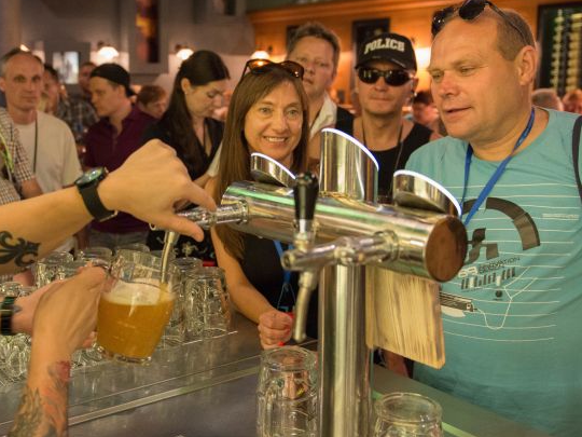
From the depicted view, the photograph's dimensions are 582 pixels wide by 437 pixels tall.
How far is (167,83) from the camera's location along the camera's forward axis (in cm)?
1439

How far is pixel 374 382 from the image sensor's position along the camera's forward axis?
154 cm

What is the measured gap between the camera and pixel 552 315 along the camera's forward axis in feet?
5.64

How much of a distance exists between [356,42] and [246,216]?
45.3 feet

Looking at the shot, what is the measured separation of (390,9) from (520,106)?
12.6m

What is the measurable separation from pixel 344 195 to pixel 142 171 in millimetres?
428

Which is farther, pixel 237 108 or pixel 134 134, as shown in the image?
pixel 134 134

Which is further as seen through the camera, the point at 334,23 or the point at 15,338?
the point at 334,23

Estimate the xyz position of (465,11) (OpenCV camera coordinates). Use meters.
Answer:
(0.39, -0.47, 1.82)

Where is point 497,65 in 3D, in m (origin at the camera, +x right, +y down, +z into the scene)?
(0.46, -0.34, 1.80)

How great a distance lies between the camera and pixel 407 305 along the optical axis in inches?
43.0

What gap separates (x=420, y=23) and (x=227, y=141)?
1164 centimetres

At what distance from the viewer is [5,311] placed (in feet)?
4.67

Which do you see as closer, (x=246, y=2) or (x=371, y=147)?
(x=371, y=147)

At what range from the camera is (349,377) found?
43.1 inches

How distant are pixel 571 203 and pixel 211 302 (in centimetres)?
82

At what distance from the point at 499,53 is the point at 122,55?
40.6 ft

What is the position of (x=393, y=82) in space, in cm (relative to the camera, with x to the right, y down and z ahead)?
(40, -54, 315)

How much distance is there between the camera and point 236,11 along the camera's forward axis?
15734 mm

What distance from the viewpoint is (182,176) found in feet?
4.51

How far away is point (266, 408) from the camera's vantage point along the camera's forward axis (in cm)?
126

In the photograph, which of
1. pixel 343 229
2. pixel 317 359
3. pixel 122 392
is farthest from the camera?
pixel 122 392

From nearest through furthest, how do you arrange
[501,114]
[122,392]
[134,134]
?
1. [122,392]
2. [501,114]
3. [134,134]
